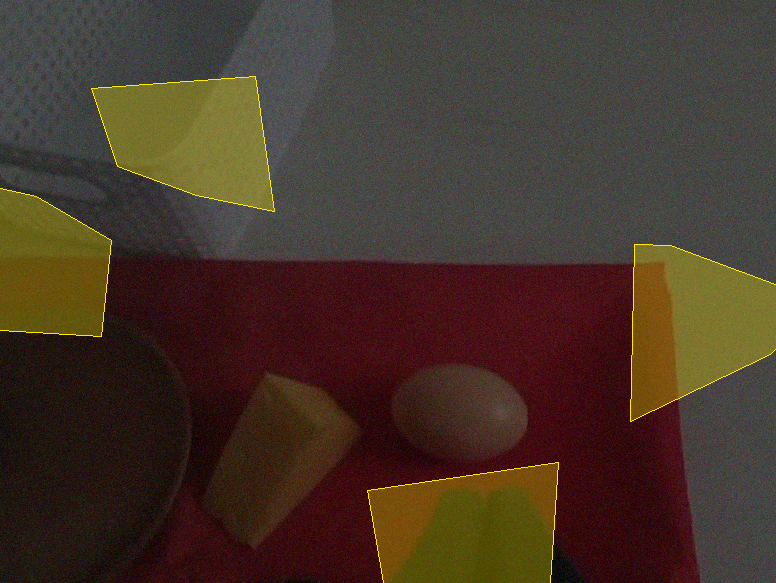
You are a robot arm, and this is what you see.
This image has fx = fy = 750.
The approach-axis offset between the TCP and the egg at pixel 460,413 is 6.9 inches.
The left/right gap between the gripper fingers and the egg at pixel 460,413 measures 0.3 inches left.
